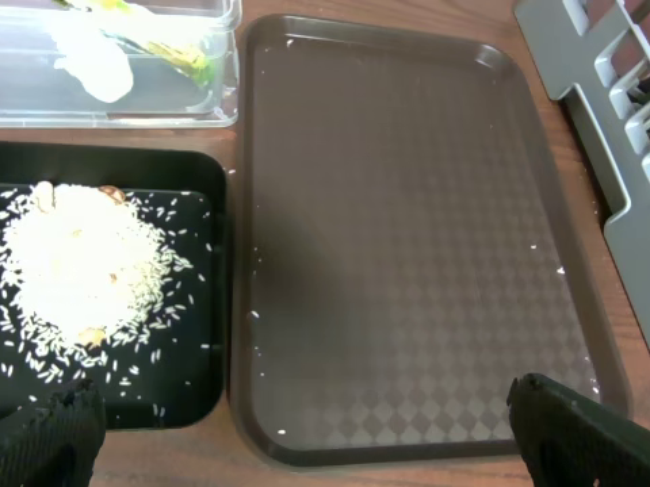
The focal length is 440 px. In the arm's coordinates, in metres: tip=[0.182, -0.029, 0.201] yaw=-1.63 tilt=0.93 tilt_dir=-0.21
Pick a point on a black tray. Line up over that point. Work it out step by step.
Black tray: at (416, 296)
Where the gripper would land: (235, 440)
Gap right in the image: about 0.132 m
Gap up in the image: about 0.105 m
Image right, in the arm's axes = (cos(yaw), sin(yaw)) = (cos(-1.63), sin(-1.63)) = (-0.059, -0.998)
Image up, in the arm's axes = (-sin(yaw), cos(yaw)) = (0.998, -0.059)
Move = gap right * image right + gap up * image up = 0.132 * (-0.059, -0.998) + 0.105 * (0.998, -0.059) = (0.097, -0.138) m
Goal = tip + move = (0.182, -0.029) + (0.097, -0.138) = (0.279, -0.167) m
Length of the move = sqrt(0.097^2 + (-0.138)^2) = 0.169 m
Already lined up (within 0.02 m)? 0.169 >= 0.02, so no
